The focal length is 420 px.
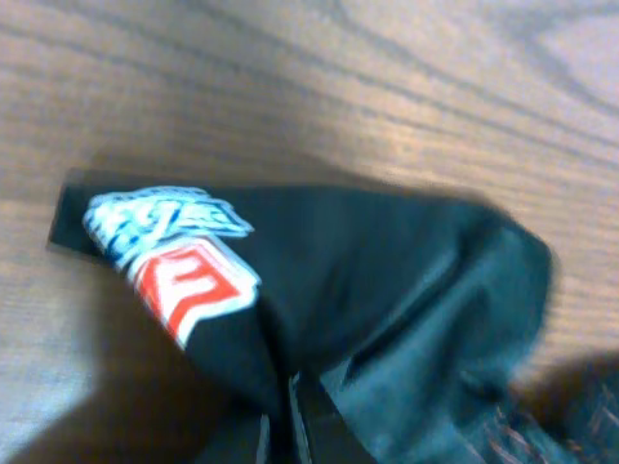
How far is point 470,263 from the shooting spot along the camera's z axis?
167 millimetres

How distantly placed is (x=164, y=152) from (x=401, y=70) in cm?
10.8

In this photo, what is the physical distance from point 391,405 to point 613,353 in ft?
0.424

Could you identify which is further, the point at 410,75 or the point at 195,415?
the point at 410,75

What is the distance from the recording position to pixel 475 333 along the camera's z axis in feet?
0.540

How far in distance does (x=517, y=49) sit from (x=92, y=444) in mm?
245

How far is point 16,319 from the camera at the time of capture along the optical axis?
127 mm

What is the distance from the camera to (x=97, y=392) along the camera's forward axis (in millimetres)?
133

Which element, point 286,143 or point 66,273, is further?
point 286,143

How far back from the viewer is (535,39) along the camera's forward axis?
21.2 centimetres

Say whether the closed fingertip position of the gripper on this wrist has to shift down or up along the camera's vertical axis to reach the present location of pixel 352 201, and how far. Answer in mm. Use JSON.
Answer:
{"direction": "up", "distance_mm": 45}

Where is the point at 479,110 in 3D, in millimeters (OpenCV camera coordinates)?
(77, -56, 196)

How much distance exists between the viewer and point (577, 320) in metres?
0.204

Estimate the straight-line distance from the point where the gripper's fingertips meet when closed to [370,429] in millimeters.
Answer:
71

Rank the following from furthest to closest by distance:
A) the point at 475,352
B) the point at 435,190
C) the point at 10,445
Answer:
the point at 435,190
the point at 475,352
the point at 10,445

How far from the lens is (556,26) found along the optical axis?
218mm

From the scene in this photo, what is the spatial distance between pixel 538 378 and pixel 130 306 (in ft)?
0.566

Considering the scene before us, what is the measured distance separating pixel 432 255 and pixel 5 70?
6.46 inches

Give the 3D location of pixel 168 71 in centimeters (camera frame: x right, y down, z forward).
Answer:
(-5.2, -5.9, 15.1)

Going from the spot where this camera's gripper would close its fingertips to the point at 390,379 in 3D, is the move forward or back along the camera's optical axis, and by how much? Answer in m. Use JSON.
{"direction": "forward", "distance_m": 0.057}

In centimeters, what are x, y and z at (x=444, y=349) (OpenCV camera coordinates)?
(5.0, 4.5, 16.1)

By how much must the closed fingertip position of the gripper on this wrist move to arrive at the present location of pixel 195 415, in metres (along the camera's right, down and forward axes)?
(-0.032, 0.030, 0.048)

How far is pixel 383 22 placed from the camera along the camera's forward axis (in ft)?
0.603

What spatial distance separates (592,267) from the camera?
0.210 m

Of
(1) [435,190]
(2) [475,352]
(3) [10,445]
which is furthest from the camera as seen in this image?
(1) [435,190]

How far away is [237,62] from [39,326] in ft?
0.386
